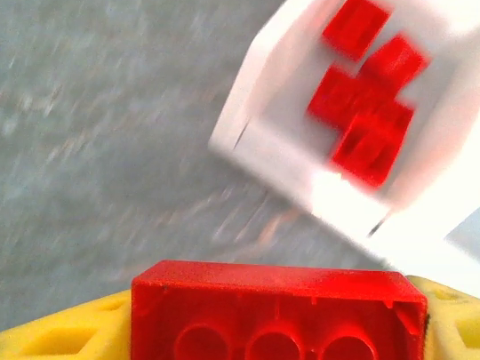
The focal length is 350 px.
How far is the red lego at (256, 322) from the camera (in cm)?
7.2
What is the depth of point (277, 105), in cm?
23.7
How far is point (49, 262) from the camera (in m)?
0.201
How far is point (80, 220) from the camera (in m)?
0.209
